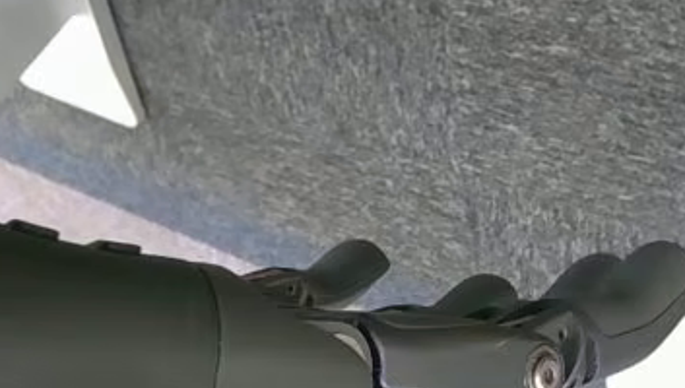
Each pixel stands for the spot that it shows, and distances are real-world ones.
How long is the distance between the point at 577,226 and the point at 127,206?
0.784 meters

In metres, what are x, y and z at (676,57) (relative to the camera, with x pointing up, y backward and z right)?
(0.112, -0.654, 0.273)

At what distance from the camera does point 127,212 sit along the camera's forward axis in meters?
1.377

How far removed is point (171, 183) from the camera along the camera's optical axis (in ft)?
4.088

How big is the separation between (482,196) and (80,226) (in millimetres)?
855

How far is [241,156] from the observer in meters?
1.104

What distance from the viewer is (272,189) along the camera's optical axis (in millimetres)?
1105

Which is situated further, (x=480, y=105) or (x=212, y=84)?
(x=212, y=84)

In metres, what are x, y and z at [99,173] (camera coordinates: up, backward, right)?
(0.031, -1.346, -0.366)

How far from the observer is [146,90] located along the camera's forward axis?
44.76 inches

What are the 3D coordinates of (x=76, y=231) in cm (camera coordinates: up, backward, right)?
(-6.6, -152.1, -45.2)

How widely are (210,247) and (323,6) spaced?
20.94 inches

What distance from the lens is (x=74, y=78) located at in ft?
3.850

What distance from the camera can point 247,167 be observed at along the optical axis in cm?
110.8

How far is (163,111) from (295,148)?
0.218m

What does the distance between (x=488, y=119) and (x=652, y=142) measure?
0.168 m

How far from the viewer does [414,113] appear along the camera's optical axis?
0.872 metres

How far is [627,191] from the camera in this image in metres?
0.762

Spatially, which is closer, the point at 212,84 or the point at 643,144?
the point at 643,144

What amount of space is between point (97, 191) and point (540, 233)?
0.788 metres
